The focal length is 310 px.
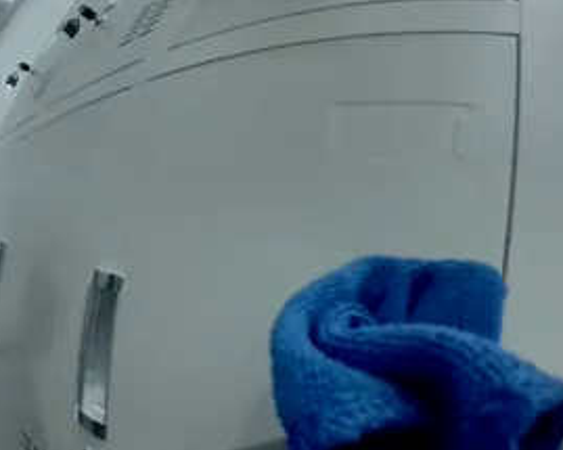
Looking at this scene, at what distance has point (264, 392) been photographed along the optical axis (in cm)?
12.7

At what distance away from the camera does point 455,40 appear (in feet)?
0.429

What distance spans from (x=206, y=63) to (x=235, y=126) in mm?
77

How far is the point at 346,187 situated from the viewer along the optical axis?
13.4cm

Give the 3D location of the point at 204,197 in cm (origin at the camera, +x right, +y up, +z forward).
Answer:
(-4.1, 1.5, 17.9)

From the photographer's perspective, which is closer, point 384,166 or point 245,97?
point 384,166

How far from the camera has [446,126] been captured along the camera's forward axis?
0.119 m

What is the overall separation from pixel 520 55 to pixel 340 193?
10.8 cm

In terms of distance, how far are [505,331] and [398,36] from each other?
0.153m

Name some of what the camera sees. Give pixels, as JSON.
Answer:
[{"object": "cloth", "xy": [413, 381]}]

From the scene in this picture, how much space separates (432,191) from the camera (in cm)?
11.4

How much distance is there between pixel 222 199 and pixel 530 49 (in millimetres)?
168

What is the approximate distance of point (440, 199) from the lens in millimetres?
111

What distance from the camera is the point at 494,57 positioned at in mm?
117

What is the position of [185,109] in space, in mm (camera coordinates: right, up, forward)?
(-65, 75, 217)

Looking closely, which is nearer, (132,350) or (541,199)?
(541,199)

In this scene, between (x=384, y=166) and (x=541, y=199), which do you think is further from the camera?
(x=384, y=166)

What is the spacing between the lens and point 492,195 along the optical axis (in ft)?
0.329
